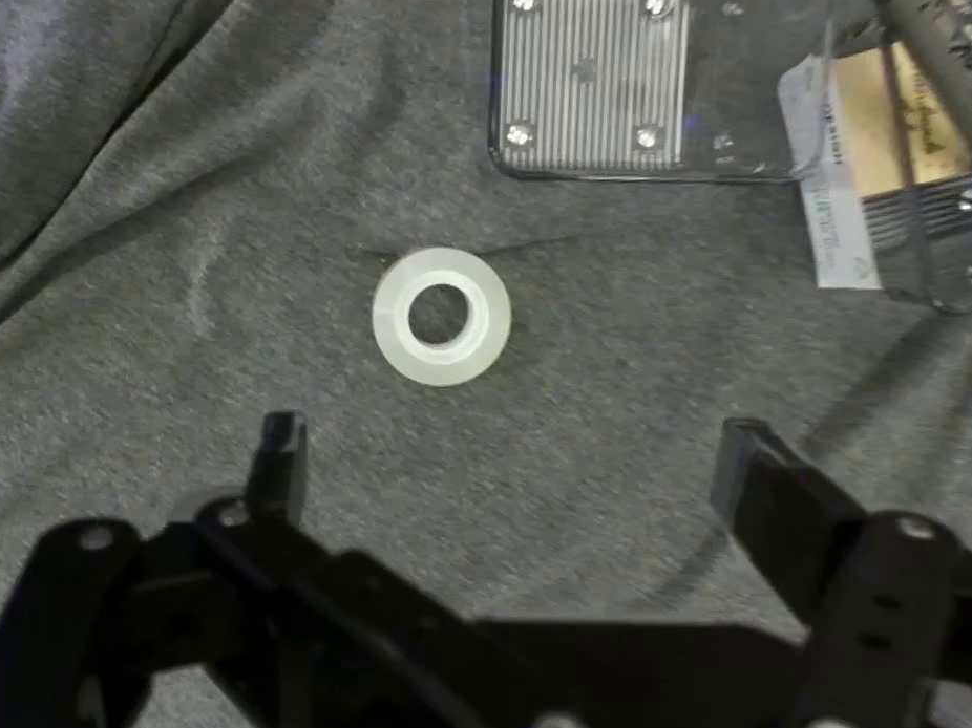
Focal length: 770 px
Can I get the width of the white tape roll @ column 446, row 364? Around 5.6 cm
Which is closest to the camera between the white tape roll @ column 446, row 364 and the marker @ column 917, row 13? The marker
